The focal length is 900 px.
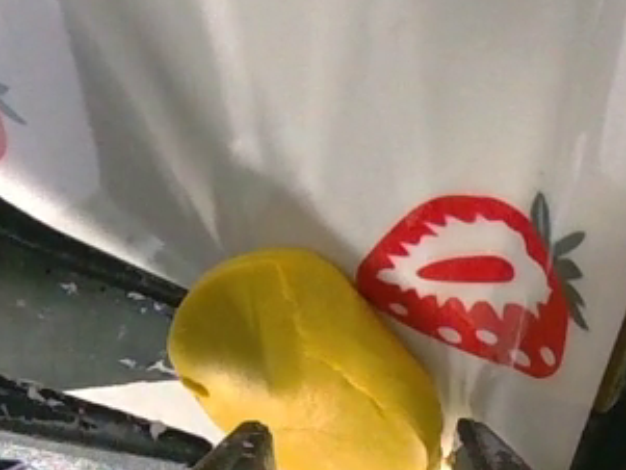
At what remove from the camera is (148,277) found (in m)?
0.161

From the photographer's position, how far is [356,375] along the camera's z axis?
0.459ft

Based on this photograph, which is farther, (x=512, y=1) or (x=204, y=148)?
(x=204, y=148)

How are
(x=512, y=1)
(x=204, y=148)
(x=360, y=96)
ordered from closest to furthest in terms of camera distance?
(x=512, y=1)
(x=360, y=96)
(x=204, y=148)

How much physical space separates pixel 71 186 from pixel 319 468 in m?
0.076

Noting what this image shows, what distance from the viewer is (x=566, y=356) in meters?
0.119

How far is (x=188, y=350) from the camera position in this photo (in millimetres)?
149

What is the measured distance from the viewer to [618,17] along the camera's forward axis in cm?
8.9

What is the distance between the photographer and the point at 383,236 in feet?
0.437

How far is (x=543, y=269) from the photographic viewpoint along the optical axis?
4.60 inches

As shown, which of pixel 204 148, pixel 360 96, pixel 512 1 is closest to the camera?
pixel 512 1

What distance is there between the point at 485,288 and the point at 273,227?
0.039 metres

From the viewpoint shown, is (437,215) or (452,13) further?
(437,215)

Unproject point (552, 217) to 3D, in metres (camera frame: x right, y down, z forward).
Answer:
(0.030, -0.002, 0.111)

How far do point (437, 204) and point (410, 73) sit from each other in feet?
0.063

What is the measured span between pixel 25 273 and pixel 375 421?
0.063 metres

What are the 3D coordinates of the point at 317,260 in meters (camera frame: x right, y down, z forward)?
(0.001, 0.004, 0.144)

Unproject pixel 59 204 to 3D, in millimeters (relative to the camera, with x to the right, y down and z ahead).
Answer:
(-52, -6, 191)

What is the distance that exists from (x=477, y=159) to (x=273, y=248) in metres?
0.045

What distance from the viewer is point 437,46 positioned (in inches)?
4.21

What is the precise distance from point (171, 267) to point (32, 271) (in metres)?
0.033

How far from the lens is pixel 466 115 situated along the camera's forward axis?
0.110 m

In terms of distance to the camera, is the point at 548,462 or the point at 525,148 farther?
the point at 548,462
